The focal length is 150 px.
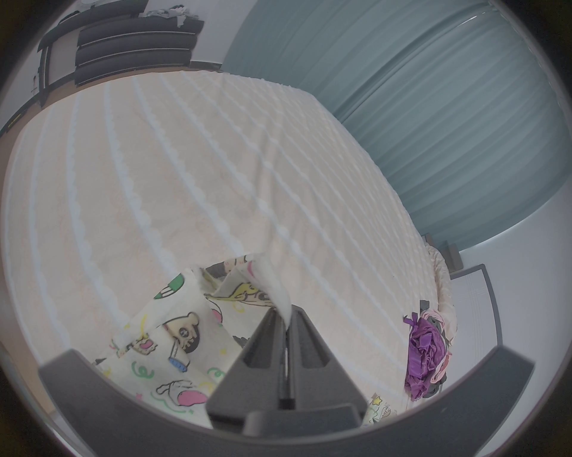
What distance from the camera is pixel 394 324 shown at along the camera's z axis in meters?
0.315

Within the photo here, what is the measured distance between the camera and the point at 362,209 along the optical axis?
1.465 feet

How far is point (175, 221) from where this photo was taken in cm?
15.8

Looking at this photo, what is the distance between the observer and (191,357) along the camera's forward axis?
11.0cm

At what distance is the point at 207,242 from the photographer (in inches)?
6.72

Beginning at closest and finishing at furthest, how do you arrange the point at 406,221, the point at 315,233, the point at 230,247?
the point at 230,247 → the point at 315,233 → the point at 406,221

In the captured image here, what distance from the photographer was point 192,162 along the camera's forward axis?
19.8cm

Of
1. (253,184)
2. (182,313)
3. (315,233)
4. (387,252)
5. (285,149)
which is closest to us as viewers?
(182,313)

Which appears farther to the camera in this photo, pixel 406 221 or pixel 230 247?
pixel 406 221

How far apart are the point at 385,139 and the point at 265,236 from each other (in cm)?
133.2

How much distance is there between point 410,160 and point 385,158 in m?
0.206

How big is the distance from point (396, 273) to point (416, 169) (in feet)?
3.548

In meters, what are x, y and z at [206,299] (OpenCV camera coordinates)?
(-0.084, 0.075, 0.145)

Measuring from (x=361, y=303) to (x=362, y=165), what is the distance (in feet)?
2.147

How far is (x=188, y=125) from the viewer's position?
0.719ft

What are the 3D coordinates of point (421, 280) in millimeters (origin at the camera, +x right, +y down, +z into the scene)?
(662, 253, 577)

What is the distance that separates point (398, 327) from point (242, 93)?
822 millimetres

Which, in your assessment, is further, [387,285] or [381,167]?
[381,167]

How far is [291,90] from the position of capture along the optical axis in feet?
2.265

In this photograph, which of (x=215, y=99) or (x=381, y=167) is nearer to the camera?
(x=215, y=99)

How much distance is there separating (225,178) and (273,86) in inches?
26.71

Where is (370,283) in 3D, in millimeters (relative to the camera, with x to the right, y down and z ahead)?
(197, 129, 319)

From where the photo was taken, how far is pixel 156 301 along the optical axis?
0.115 m
